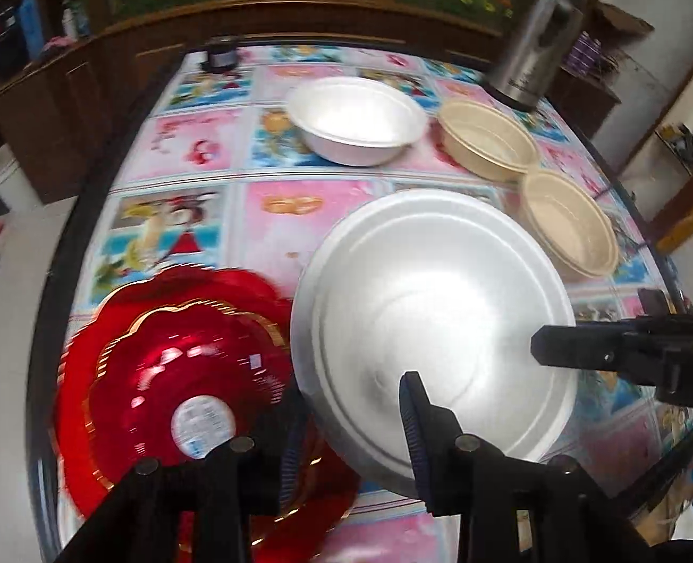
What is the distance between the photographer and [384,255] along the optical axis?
154 millimetres

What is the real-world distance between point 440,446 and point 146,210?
1.061ft

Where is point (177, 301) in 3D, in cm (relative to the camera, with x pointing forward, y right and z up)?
(20.4, -11.6, -1.3)

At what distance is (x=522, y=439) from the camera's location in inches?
4.92

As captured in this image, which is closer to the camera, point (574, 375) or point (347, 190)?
point (574, 375)

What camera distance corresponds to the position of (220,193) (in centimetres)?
29.8

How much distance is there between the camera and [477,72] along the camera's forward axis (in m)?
0.572

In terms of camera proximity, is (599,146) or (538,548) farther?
(599,146)

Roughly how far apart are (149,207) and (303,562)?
323 millimetres

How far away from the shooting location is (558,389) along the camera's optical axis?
13.0 centimetres

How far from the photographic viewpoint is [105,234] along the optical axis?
10.21 inches

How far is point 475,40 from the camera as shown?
3.420 feet

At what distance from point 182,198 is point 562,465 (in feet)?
1.130

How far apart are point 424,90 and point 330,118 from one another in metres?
0.225

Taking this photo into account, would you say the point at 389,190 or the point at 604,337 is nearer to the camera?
the point at 604,337

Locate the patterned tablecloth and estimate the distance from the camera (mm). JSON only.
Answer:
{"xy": [273, 203], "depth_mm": 299}

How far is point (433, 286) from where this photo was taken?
0.169 meters

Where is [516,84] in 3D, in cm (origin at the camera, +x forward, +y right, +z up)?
(46.9, 31.2, 37.4)
